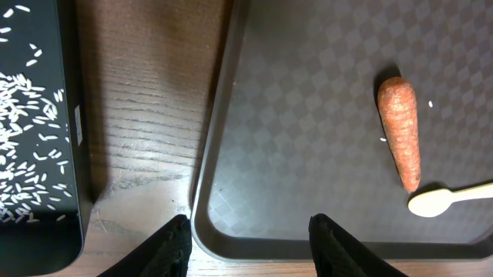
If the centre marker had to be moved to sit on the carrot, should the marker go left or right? Right.
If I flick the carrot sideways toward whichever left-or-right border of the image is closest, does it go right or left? Right.
